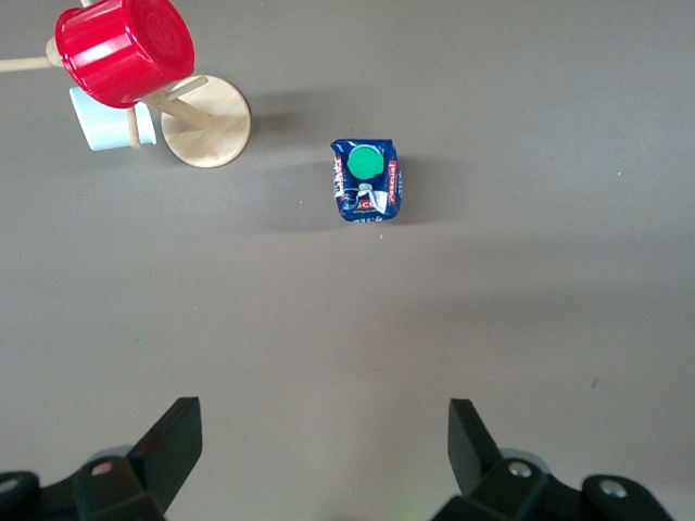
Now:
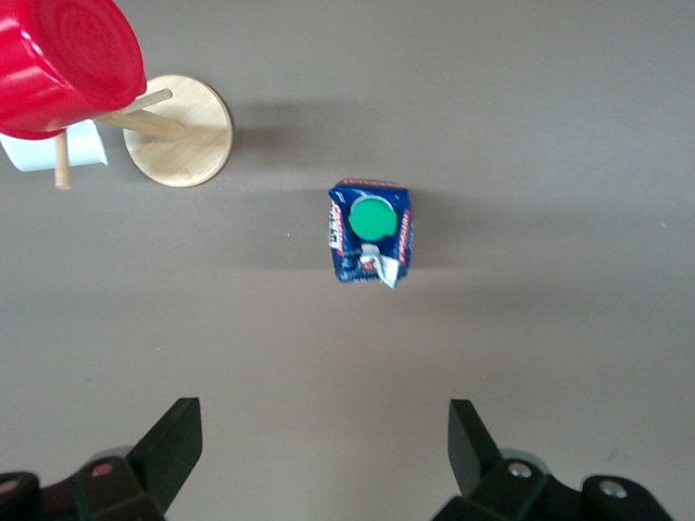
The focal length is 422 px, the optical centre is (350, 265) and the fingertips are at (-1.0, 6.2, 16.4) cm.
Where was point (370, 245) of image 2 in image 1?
[365, 183]
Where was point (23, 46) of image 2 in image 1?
[126, 36]
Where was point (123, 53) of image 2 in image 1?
[182, 42]
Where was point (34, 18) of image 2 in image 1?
[130, 16]
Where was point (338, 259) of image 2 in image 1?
[341, 203]
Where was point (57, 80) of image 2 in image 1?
[145, 58]
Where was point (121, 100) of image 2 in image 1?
[182, 73]
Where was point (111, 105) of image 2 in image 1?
[177, 77]
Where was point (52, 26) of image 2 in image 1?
[141, 21]
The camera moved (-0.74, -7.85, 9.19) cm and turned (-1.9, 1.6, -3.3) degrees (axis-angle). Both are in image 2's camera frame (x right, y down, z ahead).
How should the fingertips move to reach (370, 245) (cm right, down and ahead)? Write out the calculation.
In image 1: (365, 183)
Lens distortion: small
With the camera's turn undone = (365, 183) rotated by (1.9, -1.6, 3.3) degrees = (358, 169)
Disparity in y = 169 - 245 = -76 px
Pixels from centre = 169 - 265 = -96 px
Depth = (focal length * move down - pixels from centre * move ahead) / disparity = (422 * (-7.85) - (-96) * 9.19) / (-76) = (-3312.7 - (-882.24)) / (-76) = -2430.46 / (-76) = 32.0 cm
Right of the camera = (x - centre x) * depth / focal length = (370 - 350) * 32.0 / 422 = 1.5 cm
Down from the camera = (y - centre y) * depth / focal length = (245 - 265) * 32.0 / 422 = -1.5 cm
From the fingertips = (right, down, depth) - fingertips = (1.5, -1.5, 32.0) - (-1.0, 6.2, 16.4) = (2.5, -7.7, 15.6) cm
Between the fingers? no
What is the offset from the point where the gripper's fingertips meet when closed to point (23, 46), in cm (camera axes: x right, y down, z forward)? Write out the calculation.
In image 1: (126, 36)
Lens distortion: small
With the camera's turn undone = (126, 36) rotated by (1.9, -1.6, 3.3) degrees = (121, 0)
Disparity in x = 121 - 23 = 98 px
Pixels from centre = 121 - 350 = -229 px
Depth = (focal length * move right - pixels from centre * move ahead) / disparity = (422 * (-0.74) - (-229) * 9.19) / 98 = (-312.28 - (-2104.51)) / 98 = 1792.23 / 98 = 18.3 cm
Right of the camera ~ -14.3 cm
Down from the camera ~ -9.6 cm
From the fingertips = (right, down, depth) - fingertips = (-14.3, -9.6, 18.3) - (-1.0, 6.2, 16.4) = (-13.3, -15.8, 1.9) cm
Between the fingers? no
